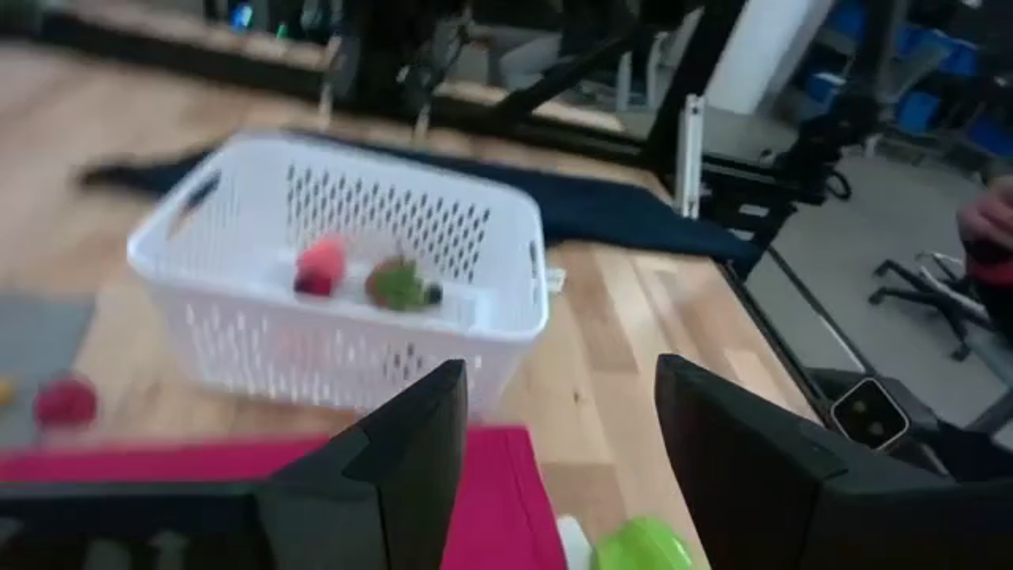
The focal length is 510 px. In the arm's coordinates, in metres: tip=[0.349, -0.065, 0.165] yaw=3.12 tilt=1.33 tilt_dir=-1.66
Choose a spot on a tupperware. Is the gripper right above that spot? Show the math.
Tupperware: at (341, 269)
Where the gripper would land: below the image
Error right in the image: about -0.093 m
Error up in the image: about 0.218 m
Image right, in the arm's axes = (cos(yaw), sin(yaw)) = (cos(3.12), sin(3.12)) = (-1.000, 0.022)
Image up, in the arm's axes = (-sin(yaw), cos(yaw)) = (-0.022, -1.000)
Move = error right * image right + error up * image up = -0.093 * (-1.000, 0.022) + 0.218 * (-0.022, -1.000) = (0.088, -0.220) m
New position = tip + move = (0.349, -0.065) + (0.088, -0.220) = (0.437, -0.285) m
Distance to move = sqrt(0.088^2 + (-0.220)^2) = 0.237 m
Lined up (within 0.02 m)? 0.237 >= 0.02, so no
